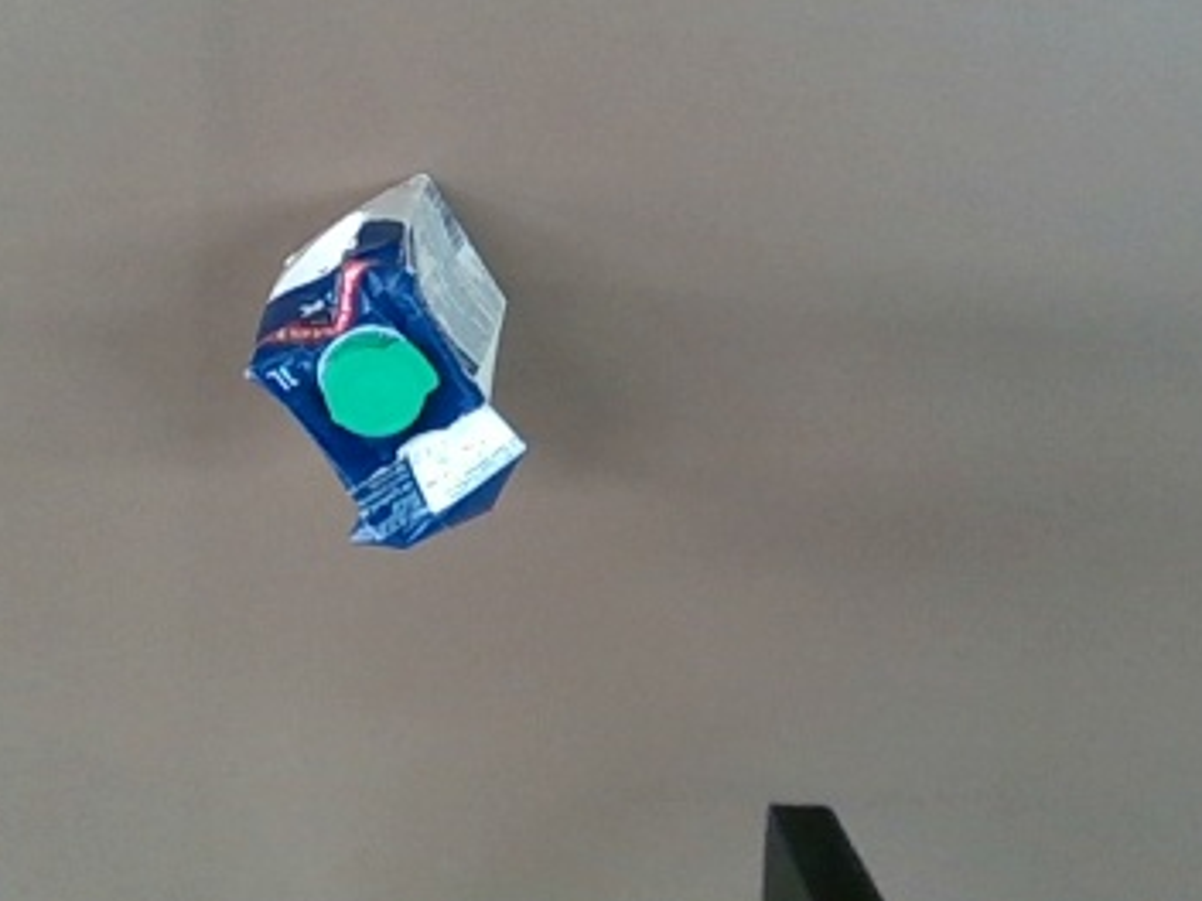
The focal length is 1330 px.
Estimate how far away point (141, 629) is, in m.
0.635
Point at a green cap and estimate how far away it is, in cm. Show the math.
Pixel: (373, 377)
Edge pixels: (333, 342), (413, 421)
Size in pixels = sqrt((413 - 333)^2 + (421 - 342)^2) = 112 px
True size: about 3.3 cm
Distance = focal length * true size / size in pixels = 1330 * 3.3 / 112 = 39.2 cm
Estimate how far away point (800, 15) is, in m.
0.559
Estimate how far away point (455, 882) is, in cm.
67.9
